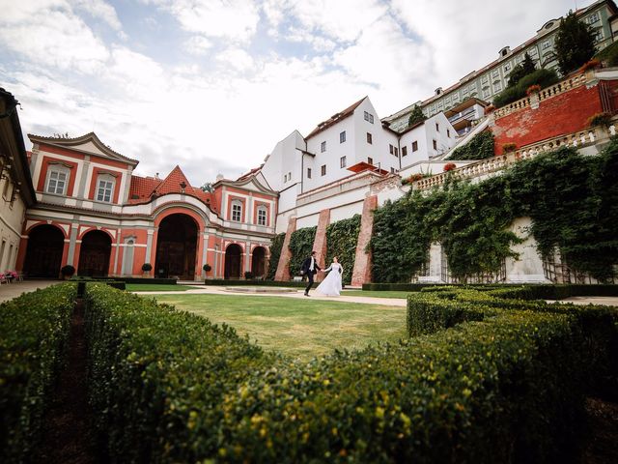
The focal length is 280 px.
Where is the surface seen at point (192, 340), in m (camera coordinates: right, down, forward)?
(-0.93, 0.87, 2.24)

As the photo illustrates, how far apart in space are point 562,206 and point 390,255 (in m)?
9.04

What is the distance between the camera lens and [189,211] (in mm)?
26125

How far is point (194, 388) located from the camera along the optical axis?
1.40 meters

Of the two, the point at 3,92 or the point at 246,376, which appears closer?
the point at 246,376

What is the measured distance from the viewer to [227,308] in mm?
7410

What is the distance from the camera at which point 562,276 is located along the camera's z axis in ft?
39.8

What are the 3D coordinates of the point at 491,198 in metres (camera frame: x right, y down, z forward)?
(9.51, -1.73, 14.60)

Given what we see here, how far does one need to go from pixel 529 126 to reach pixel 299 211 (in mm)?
19775

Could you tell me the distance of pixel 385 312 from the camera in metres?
7.05

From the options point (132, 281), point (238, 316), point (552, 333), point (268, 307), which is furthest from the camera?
point (132, 281)

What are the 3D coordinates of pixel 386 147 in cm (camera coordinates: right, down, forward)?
(930, -1011, 3362)

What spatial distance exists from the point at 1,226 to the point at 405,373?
19907mm

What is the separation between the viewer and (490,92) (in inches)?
1903

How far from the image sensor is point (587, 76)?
647 inches

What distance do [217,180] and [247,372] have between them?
32.7m

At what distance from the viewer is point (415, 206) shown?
711 inches

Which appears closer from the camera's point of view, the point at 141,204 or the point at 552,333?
the point at 552,333

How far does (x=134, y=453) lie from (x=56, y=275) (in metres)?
28.7

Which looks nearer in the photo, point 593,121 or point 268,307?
point 268,307

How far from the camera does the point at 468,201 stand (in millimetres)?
15086

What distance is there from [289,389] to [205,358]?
704mm

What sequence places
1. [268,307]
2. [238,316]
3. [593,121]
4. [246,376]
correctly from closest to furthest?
[246,376], [238,316], [268,307], [593,121]
